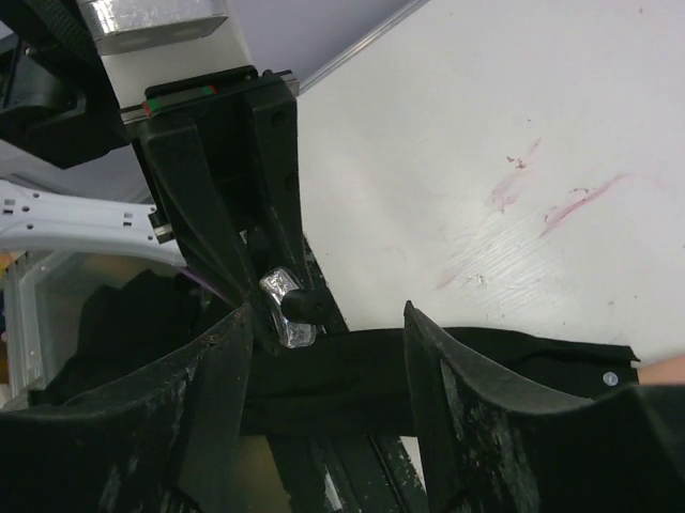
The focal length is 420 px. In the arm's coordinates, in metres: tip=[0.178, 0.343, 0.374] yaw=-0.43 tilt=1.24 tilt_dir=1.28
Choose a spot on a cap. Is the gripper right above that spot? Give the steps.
Cap: pixel (298, 335)
Where the gripper would land: (462, 376)
Gap right in the picture ≈ -0.034 m
Gap up in the picture ≈ 0.001 m
Picture right, in the arm's axes = (cos(yaw), sin(yaw)) = (cos(-0.43), sin(-0.43)) = (0.909, -0.417)
Picture up, in the arm's axes = (-sin(yaw), cos(yaw)) = (0.417, 0.909)
Move = gap right × picture right + gap up × picture up = -0.034 × (0.909, -0.417) + 0.001 × (0.417, 0.909) = (-0.030, 0.015) m
Target = tip + move = (0.178, 0.343) + (-0.030, 0.015) = (0.148, 0.358) m
Distance to move = √((-0.030)² + 0.015²) = 0.034 m
Lined up (within 0.02 m)? 0.034 ≥ 0.02, so no
